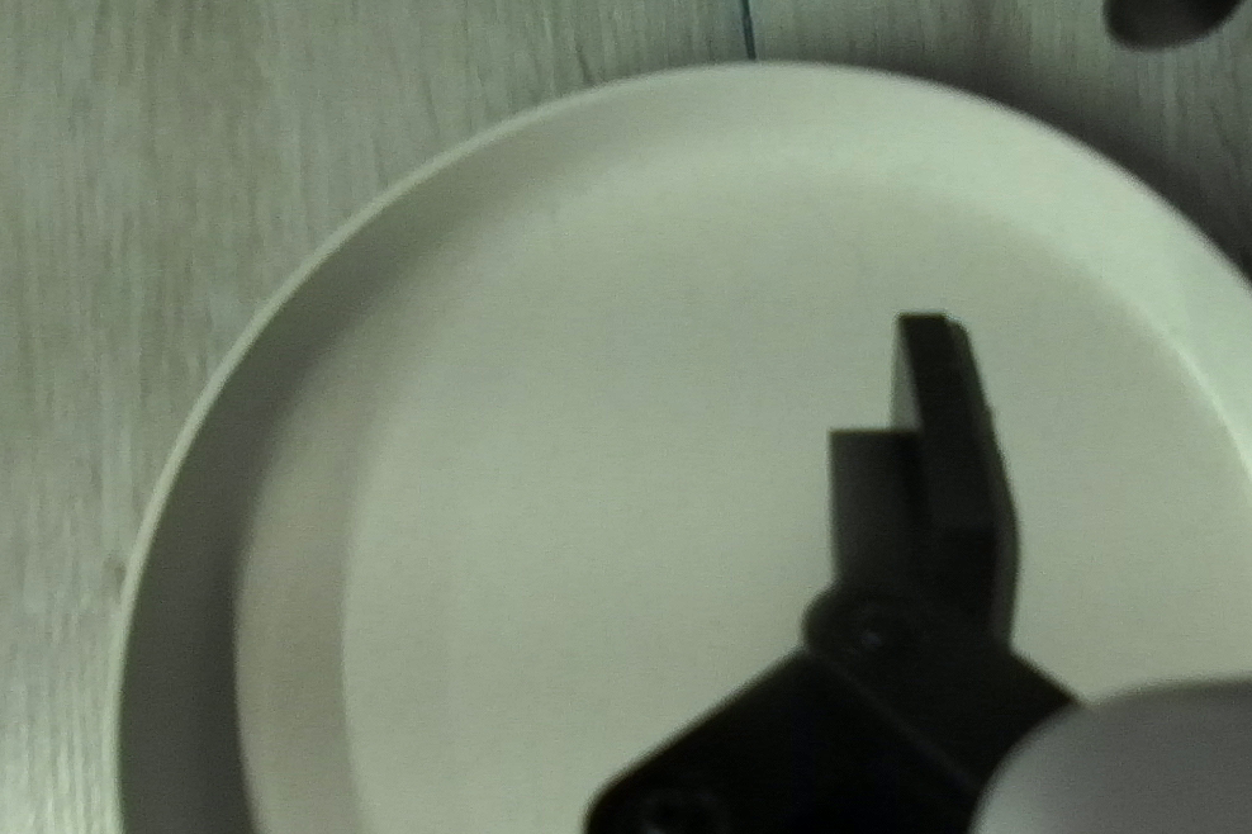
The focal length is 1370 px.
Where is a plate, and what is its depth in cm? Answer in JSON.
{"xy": [482, 544], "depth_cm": 28.3}
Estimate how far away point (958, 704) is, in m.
0.102
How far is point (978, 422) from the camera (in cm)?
12.9
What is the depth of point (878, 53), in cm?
30.5
